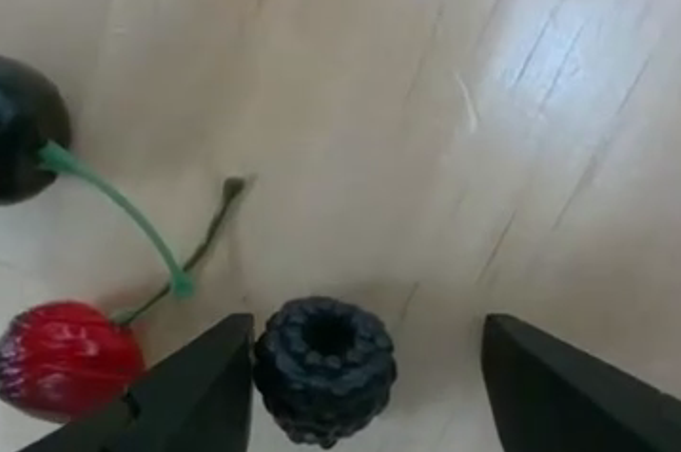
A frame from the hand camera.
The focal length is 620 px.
Numbering the items starting from the image's right edge, which gets number 1, the red cherry @ <67, 357> or the blackberry? the blackberry
Where, left or right, would the red cherry @ <67, 357> be in a left-right mirrored copy of the picture? right
